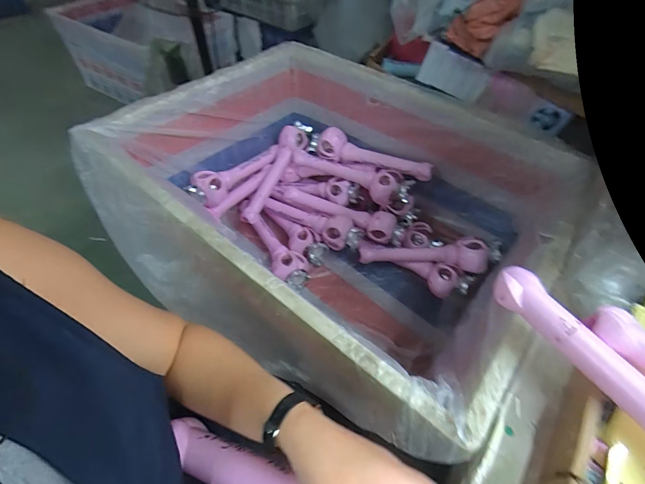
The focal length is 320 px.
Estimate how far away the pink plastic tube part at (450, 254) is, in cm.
86.1
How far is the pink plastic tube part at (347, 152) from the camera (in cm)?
88.4
